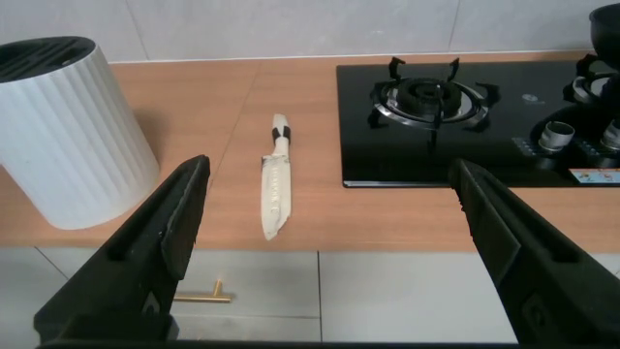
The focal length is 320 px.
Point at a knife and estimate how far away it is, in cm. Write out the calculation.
Pixel: (276, 179)
Edges: (262, 177), (291, 177)
Size in pixels = 291 - 262 = 29 px
Real size ≈ 3.9 cm
Depth = focal length · real size / size in pixels = 320 · 3.9 / 29 = 43.0 cm
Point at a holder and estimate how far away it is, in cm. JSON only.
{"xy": [67, 131], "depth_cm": 34.1}
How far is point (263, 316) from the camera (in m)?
0.515
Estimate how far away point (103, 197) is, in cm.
38.9
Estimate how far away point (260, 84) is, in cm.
65.0
